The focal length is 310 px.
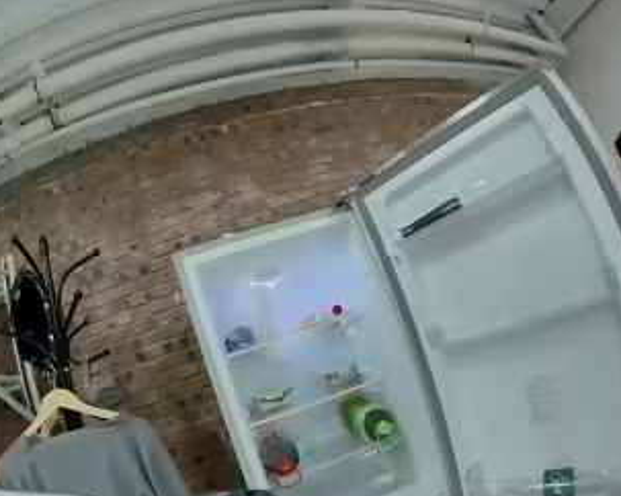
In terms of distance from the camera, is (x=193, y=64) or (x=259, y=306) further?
(x=193, y=64)

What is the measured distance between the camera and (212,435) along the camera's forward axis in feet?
3.229

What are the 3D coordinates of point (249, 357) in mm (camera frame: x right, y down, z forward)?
(-210, 376, 1016)

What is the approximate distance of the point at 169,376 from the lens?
1.036 metres

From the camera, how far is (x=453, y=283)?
605 mm

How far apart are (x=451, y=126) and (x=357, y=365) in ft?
2.373

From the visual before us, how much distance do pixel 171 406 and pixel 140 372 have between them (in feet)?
0.618

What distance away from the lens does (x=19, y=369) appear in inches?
32.40

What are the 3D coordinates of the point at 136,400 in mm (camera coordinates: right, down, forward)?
(-670, 561, 965)

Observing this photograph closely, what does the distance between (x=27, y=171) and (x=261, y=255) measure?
4.711 feet

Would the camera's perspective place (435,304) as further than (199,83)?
No

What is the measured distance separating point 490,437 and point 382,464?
0.348 metres

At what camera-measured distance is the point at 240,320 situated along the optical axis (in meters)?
0.918

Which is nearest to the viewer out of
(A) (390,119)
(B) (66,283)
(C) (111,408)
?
(C) (111,408)

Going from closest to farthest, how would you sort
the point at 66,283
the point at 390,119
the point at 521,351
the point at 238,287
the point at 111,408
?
the point at 521,351 → the point at 111,408 → the point at 238,287 → the point at 66,283 → the point at 390,119

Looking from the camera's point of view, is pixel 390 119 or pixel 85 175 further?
pixel 390 119

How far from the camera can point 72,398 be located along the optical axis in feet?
1.827

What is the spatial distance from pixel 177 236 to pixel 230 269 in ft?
1.962

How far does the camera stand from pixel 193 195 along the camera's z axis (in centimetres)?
136.0

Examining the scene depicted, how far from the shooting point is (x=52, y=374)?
0.611 metres

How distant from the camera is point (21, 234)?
3.670 feet

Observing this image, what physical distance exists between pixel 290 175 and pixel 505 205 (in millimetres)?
1082

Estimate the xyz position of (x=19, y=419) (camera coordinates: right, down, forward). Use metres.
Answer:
(-1.218, 0.635, 0.805)
